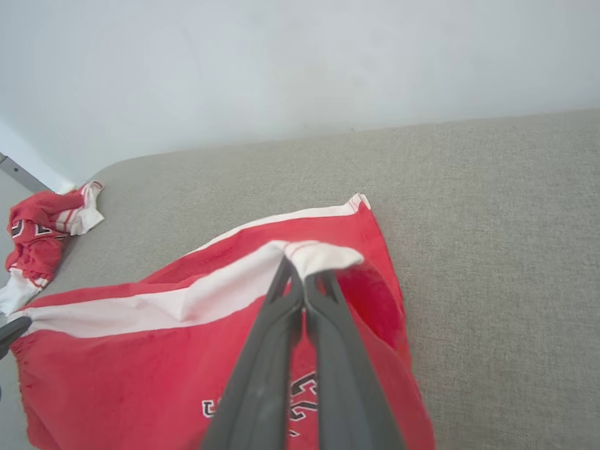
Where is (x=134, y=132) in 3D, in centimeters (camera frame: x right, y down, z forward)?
(-42.1, -23.7, 81.4)

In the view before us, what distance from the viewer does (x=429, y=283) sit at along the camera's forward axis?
23.2 cm

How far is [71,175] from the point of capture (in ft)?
3.592

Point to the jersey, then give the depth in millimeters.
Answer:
(43, 240), 447 millimeters

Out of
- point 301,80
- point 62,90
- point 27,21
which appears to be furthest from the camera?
point 62,90

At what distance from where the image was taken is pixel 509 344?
0.610 feet

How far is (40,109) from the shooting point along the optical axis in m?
0.877

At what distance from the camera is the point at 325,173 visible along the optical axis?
375 millimetres

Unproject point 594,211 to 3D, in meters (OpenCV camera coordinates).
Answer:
(0.233, -0.011, 0.224)

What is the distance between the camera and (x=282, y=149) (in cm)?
46.4

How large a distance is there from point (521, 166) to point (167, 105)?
688mm

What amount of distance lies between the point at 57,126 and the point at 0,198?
14.66 inches

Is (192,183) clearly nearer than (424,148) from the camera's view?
No

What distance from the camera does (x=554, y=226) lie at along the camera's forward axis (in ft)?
0.744

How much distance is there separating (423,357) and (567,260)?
12.8 centimetres

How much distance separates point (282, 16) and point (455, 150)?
0.345 metres

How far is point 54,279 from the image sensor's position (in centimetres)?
44.5

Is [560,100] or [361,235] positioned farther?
[560,100]
